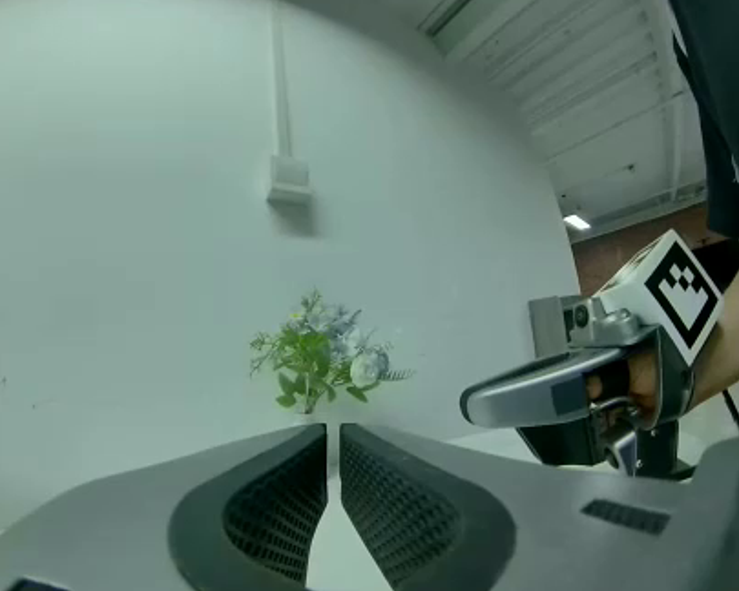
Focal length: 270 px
Q: Depth reading at point (528, 123)?
A: Close to 214.5 cm.
Q: Estimate depth: point (188, 413).
A: 38.7 cm from the camera.
Q: How much distance separates the camera from point (438, 50)?
A: It's 137.4 cm away.
